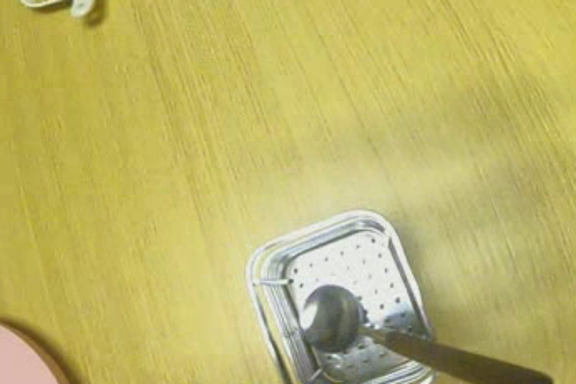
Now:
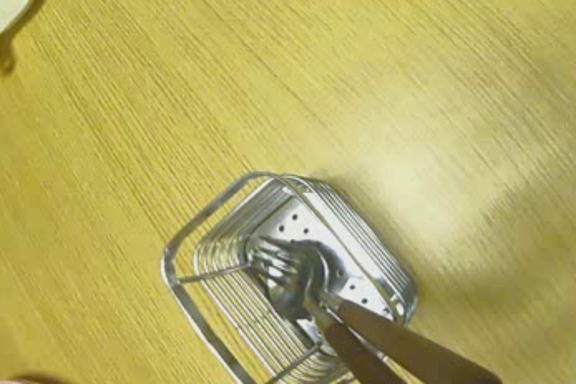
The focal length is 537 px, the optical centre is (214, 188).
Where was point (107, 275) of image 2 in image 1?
[127, 250]
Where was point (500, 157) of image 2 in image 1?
[523, 253]
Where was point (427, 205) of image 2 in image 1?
[451, 274]
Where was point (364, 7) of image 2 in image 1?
[460, 93]
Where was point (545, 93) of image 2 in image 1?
[575, 214]
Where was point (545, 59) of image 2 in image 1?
out of view
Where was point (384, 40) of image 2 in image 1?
[466, 127]
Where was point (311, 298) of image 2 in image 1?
[329, 325]
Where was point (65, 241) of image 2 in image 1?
[94, 206]
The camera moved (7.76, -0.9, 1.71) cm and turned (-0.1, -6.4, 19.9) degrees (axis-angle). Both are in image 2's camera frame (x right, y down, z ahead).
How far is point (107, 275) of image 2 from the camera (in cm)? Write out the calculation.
In image 1: (127, 250)
Lens distortion: too large to triangulate
Depth ≈ 37.8 cm
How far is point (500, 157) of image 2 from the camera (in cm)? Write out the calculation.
In image 1: (523, 253)
Lens distortion: too large to triangulate
Depth ≈ 25.4 cm
